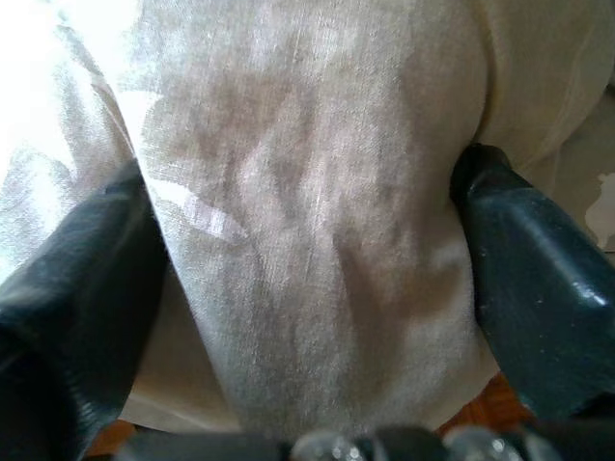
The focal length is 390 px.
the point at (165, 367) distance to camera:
77 mm
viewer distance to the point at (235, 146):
69 mm
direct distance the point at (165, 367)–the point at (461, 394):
61 mm
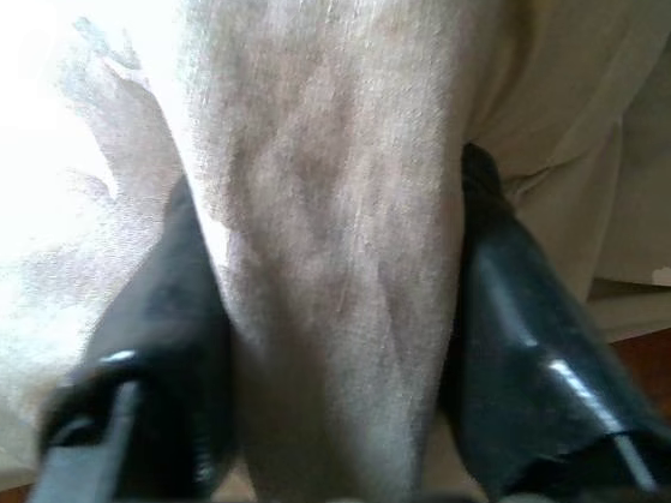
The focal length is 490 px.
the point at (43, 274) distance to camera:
88 mm
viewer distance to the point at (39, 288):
88 mm
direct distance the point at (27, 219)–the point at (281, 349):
64 mm
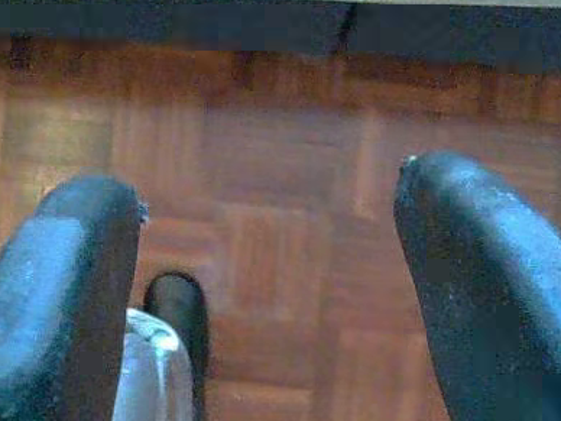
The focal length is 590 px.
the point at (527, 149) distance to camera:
694 mm
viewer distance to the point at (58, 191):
81 mm
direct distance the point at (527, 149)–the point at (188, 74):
413 mm
